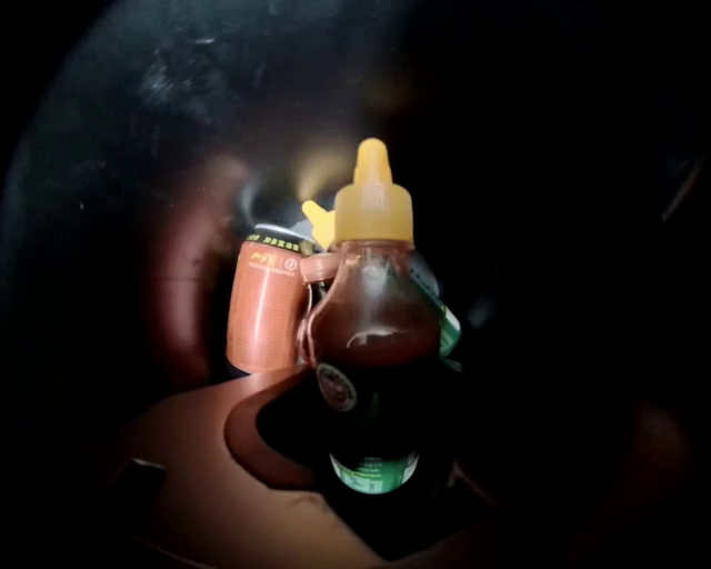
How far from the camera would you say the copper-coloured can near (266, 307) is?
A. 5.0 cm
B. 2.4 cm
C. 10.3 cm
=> C.
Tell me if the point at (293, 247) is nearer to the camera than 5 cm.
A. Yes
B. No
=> B.
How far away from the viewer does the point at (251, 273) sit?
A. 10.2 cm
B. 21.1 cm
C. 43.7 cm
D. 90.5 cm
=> A.
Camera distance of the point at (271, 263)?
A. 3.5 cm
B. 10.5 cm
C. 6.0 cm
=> B.
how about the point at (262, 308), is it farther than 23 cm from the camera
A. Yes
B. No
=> B.
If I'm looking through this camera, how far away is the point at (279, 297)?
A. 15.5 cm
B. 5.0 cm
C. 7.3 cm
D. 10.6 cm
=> D.
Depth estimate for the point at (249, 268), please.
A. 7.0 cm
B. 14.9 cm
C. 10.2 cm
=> C.
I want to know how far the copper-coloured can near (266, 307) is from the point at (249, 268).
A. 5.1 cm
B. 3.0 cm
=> B.
